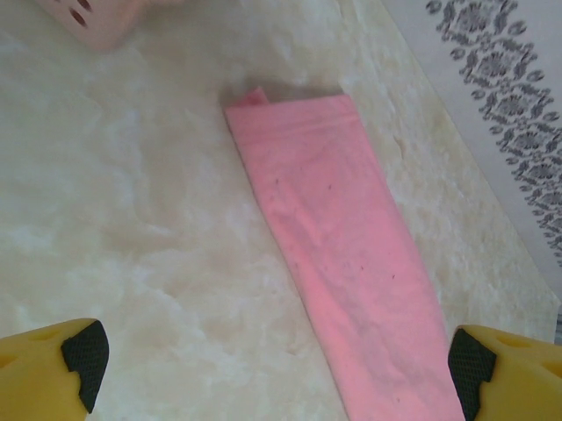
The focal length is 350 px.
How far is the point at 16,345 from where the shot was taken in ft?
0.247

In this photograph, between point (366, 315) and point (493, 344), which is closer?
point (493, 344)

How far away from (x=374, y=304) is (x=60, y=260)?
0.814 ft

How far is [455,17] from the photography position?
1.137 feet

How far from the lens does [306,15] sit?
0.294 meters

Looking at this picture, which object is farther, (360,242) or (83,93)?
(360,242)

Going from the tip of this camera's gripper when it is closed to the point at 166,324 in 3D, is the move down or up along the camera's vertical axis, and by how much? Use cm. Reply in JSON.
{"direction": "down", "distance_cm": 3.3}

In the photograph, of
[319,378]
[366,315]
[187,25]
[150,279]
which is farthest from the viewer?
[366,315]

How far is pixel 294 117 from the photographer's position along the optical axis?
0.261 meters

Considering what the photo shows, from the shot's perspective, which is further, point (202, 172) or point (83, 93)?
point (202, 172)

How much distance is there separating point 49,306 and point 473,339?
0.607 feet

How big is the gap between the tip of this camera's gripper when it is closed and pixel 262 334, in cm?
16.5

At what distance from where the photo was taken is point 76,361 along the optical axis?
0.082 metres

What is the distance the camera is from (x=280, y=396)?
256mm

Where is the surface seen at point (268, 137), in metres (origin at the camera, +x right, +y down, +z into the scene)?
(-0.005, -0.055, 0.249)

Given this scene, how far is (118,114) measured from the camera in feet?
0.648

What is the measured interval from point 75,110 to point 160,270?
10.0 cm

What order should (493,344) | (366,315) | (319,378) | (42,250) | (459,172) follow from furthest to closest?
(459,172), (366,315), (319,378), (42,250), (493,344)

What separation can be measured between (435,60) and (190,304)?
0.376m

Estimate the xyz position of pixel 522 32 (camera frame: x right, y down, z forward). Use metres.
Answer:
(0.241, -0.176, 0.333)

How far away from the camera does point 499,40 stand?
347 mm

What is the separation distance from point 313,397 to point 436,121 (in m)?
0.344

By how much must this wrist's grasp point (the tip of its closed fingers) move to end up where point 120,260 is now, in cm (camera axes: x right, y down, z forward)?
(-8.8, -0.8, 10.0)

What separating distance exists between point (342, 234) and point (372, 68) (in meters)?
0.182

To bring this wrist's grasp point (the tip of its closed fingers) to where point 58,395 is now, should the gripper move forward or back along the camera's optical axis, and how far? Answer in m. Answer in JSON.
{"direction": "back", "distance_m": 0.018}

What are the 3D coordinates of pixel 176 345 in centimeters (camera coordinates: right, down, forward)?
(-6.1, 8.0, 21.0)

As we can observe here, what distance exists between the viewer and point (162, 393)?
203mm
